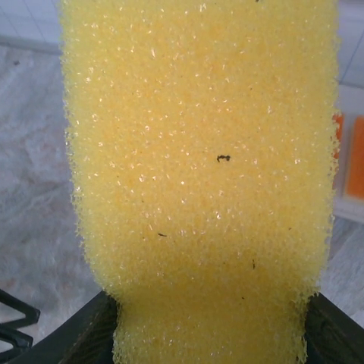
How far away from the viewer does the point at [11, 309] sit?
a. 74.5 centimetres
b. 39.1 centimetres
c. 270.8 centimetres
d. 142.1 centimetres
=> b.
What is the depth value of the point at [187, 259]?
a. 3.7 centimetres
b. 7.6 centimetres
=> b.
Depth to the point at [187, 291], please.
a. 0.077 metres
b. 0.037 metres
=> a.
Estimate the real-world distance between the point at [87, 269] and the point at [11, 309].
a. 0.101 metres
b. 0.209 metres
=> a.
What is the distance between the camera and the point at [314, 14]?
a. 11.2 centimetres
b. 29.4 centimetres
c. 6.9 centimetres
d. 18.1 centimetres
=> c.
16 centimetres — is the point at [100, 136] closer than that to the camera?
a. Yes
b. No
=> a.
